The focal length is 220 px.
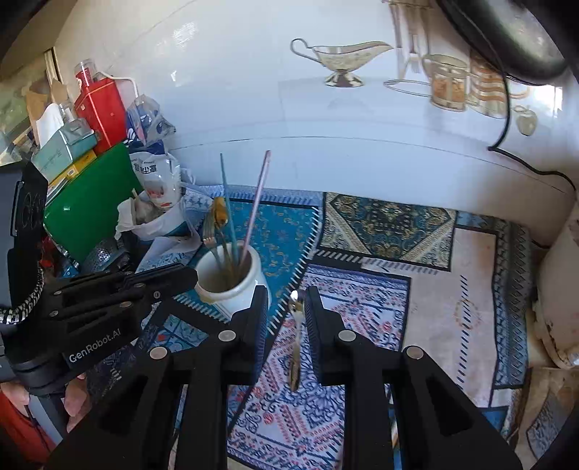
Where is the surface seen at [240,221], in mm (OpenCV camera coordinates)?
(-91, -39, 476)

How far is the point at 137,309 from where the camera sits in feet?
0.312

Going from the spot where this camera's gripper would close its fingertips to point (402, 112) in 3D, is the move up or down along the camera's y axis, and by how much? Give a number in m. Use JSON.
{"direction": "up", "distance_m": 0.207}

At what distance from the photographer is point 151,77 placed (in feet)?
1.019

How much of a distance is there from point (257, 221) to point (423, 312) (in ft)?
1.155

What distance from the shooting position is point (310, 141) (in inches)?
12.89

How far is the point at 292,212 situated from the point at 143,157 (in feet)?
1.032

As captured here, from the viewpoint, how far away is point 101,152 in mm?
396

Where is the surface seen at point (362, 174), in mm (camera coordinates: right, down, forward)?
(127, -104, 333)

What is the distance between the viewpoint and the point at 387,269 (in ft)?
1.074

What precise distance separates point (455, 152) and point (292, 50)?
270mm

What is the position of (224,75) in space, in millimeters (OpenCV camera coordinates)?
(-94, -267, 281)

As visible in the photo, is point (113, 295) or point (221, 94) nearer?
point (113, 295)

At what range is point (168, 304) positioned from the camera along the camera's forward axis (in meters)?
0.360

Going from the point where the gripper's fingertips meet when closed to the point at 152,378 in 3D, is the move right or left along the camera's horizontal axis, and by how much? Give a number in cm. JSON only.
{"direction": "left", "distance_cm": 4.2}

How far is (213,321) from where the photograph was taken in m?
0.324

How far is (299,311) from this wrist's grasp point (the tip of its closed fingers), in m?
0.189

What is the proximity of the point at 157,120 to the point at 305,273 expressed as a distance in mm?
382

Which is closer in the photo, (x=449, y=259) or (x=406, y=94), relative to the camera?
(x=406, y=94)

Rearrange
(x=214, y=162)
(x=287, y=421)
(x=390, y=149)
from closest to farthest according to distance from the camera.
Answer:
(x=287, y=421), (x=390, y=149), (x=214, y=162)

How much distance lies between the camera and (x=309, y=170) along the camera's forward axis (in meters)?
0.368

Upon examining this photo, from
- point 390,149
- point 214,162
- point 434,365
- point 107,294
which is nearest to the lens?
point 434,365

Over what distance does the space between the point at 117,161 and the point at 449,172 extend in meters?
0.680

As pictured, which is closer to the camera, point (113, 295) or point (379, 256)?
point (113, 295)

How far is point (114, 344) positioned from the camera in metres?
0.075

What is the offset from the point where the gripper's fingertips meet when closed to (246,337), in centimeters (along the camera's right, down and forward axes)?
(-1.5, 0.0, -5.2)

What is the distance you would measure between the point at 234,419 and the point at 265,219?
0.365 metres
